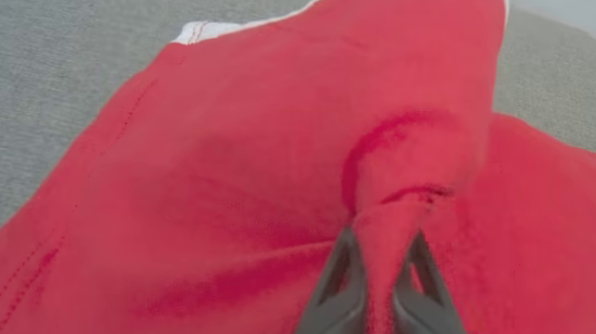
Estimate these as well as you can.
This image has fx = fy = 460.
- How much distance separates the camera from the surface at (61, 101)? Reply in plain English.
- It's 22.2 cm away.
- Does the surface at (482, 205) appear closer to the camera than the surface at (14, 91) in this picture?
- yes
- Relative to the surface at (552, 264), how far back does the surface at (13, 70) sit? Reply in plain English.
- The gap is 5.4 cm.
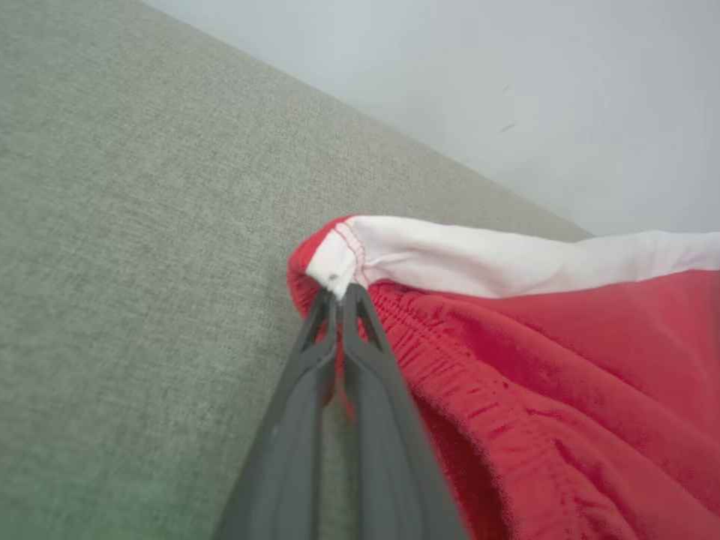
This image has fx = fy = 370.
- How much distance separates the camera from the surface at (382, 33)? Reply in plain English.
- It's 37.8 cm away.
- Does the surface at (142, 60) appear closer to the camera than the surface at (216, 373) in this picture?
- no
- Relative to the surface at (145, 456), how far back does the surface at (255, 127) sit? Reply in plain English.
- The gap is 10.0 cm.
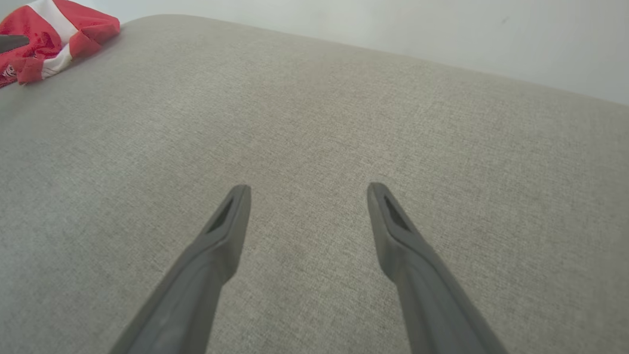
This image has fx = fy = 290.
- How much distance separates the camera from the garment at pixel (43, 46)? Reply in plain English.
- It's 37.0 cm away.
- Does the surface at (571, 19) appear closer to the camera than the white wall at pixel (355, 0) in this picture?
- yes
